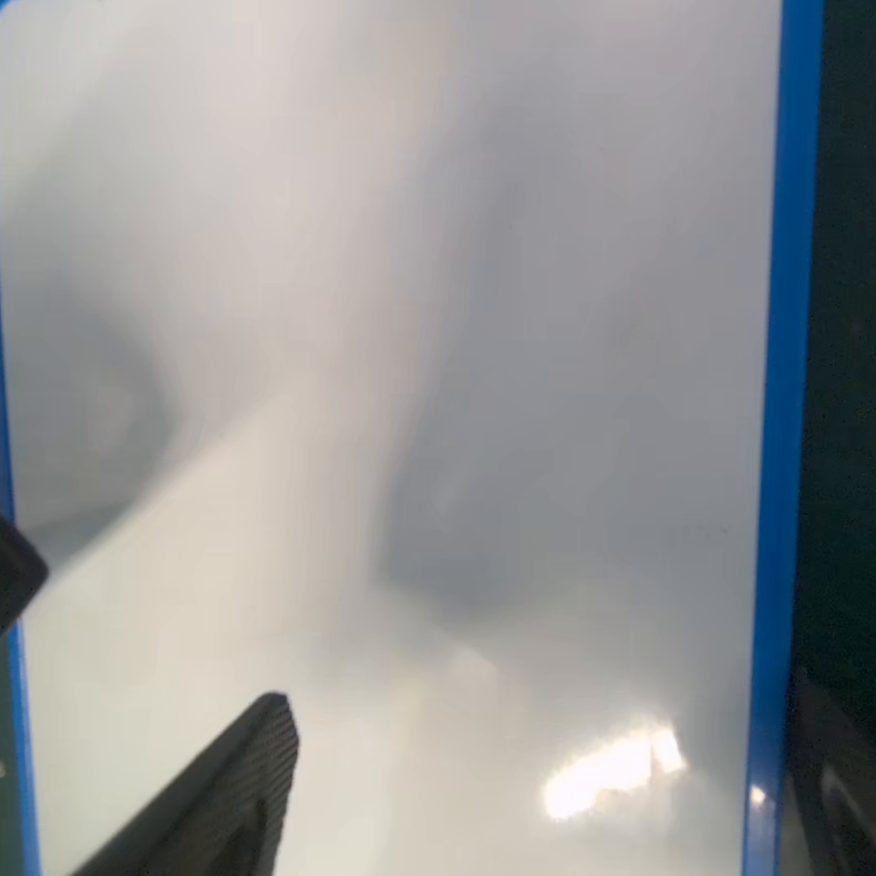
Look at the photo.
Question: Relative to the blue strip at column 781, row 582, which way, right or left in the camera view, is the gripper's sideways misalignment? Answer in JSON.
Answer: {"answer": "left"}

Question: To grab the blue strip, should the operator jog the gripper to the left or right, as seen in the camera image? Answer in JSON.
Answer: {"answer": "right"}

